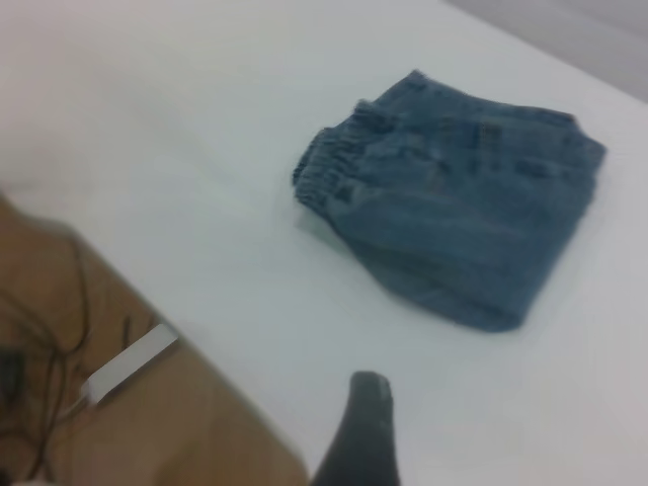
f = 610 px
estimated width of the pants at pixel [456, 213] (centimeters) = 25
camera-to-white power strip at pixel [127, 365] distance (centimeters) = 53
